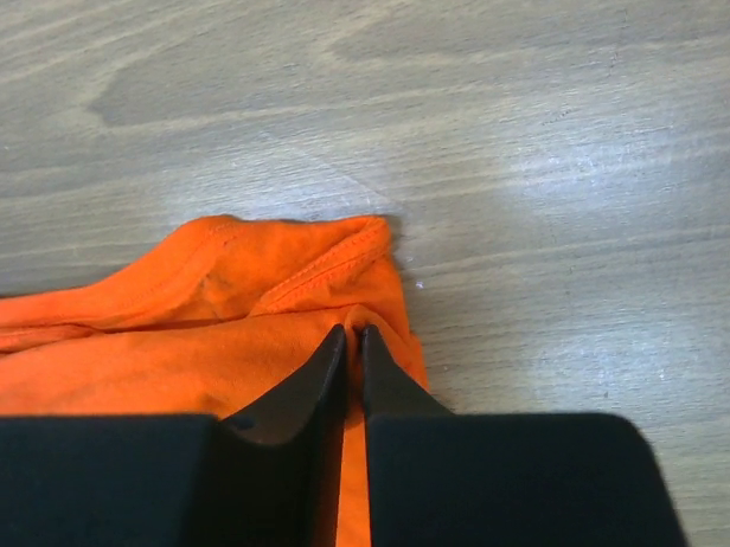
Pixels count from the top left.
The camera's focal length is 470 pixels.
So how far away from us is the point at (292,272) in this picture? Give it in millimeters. 174 millimetres.
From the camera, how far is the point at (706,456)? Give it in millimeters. 166 millimetres.
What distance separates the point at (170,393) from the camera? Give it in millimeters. 163 millimetres.
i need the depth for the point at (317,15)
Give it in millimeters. 172 millimetres.
